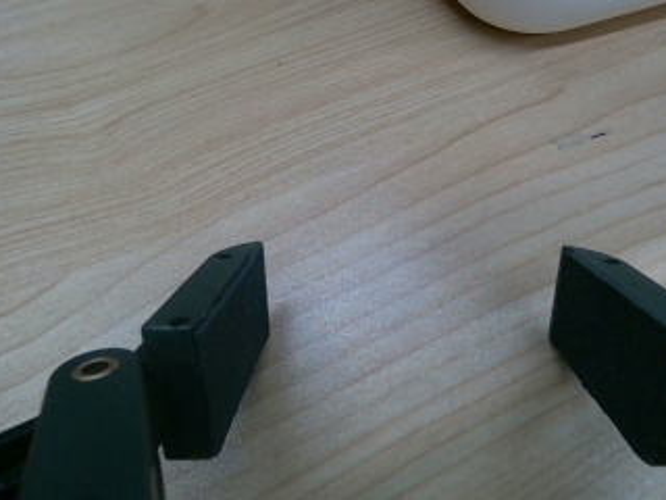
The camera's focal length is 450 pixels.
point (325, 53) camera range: 15.5cm
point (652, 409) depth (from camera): 6.1cm
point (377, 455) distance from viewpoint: 9.5cm
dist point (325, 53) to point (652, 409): 13.9cm
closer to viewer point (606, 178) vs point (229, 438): Point (229, 438)
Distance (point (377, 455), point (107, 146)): 11.5cm
